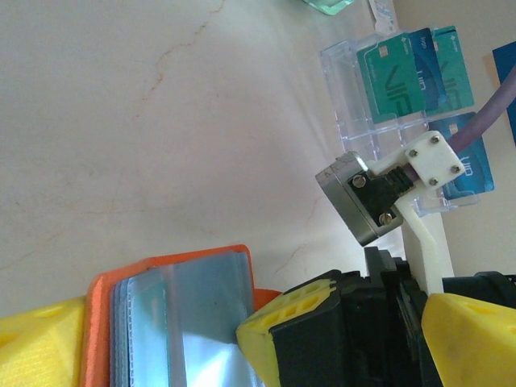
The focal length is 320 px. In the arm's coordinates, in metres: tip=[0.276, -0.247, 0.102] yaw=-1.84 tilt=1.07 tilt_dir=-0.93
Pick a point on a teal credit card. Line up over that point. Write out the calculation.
Teal credit card: pixel (395, 94)
Spot straight below the gripper: (147, 307)
Gap right in the image ≈ 0.239 m
Gap up in the image ≈ 0.209 m
Image right, in the arm's axes = (cos(yaw), sin(yaw)) = (cos(-1.84), sin(-1.84)) = (-0.266, -0.964)
Image up, in the arm's axes = (-sin(yaw), cos(yaw)) = (0.964, -0.266)
Move = gap right × image right + gap up × image up = 0.239 × (-0.266, -0.964) + 0.209 × (0.964, -0.266) = (0.138, -0.286) m
Goal = tip + move = (0.276, -0.247) + (0.138, -0.286) = (0.414, -0.533) m
Distance to move = √(0.138² + (-0.286)²) = 0.318 m
Lined up before moving (within 0.02 m)? 0.318 ≥ 0.02, so no
